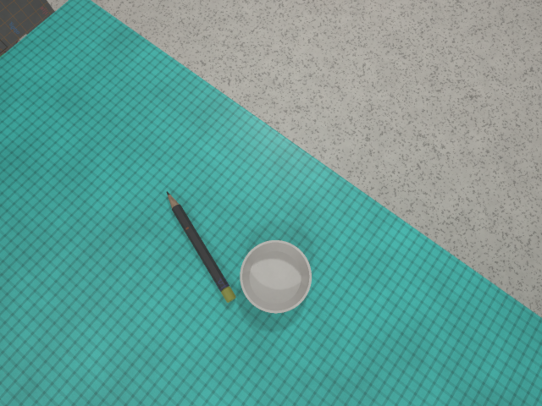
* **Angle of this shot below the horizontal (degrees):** 74°
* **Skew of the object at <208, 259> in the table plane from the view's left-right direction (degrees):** 57°
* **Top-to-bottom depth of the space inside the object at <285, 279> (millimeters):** 16 millimeters
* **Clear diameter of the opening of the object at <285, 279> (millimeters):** 63 millimeters
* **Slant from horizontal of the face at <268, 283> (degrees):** 0°
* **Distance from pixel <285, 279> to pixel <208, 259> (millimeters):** 77 millimeters
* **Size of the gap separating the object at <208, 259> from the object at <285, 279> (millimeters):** 12 millimeters
